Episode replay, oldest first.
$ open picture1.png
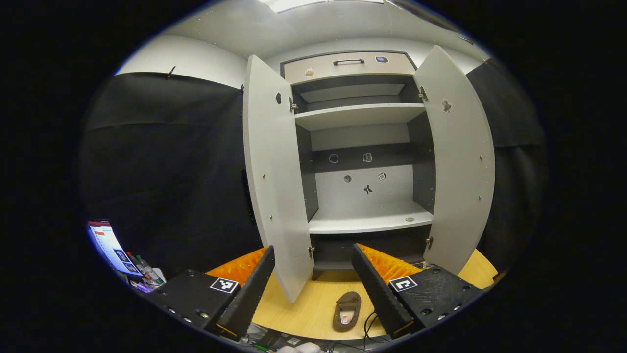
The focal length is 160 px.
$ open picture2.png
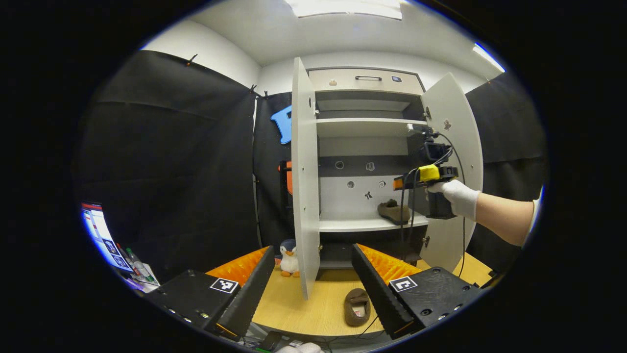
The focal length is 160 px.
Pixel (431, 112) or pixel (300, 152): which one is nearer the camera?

pixel (300, 152)

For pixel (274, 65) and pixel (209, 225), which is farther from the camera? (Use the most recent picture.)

pixel (274, 65)

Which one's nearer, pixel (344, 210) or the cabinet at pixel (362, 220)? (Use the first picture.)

cabinet at pixel (362, 220)

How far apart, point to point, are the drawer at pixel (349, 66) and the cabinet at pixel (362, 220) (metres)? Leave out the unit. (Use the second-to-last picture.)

0.643

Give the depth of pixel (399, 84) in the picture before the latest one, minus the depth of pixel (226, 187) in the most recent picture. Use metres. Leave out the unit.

-0.558

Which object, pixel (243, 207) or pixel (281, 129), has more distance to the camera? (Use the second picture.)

pixel (281, 129)

